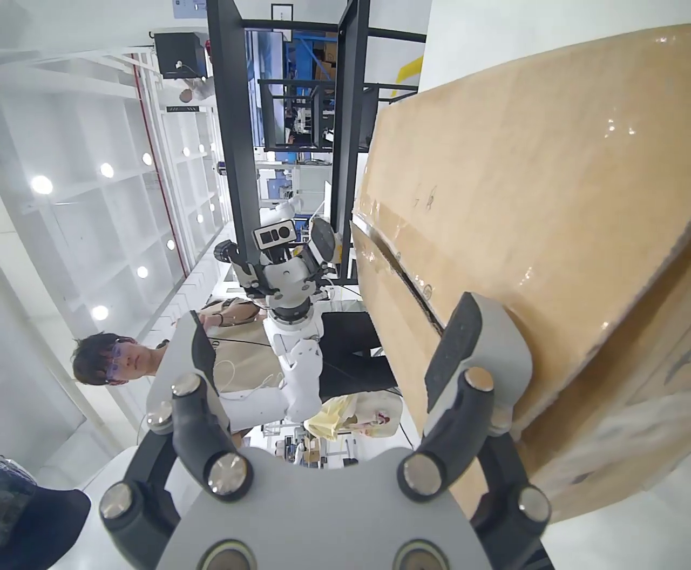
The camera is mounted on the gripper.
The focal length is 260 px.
distance camera the surface at <590, 544>
8.5in
From this vantage point, how far off is the surface at <255, 405>?
24.2in
Given the surface at <494, 55> and the surface at <200, 406>, return the one closer to the camera.
the surface at <200, 406>
Distance of the surface at <516, 353> from the lens?
2.9in
From the surface at <494, 55>, how far is the surface at <590, 544>?
21.8in
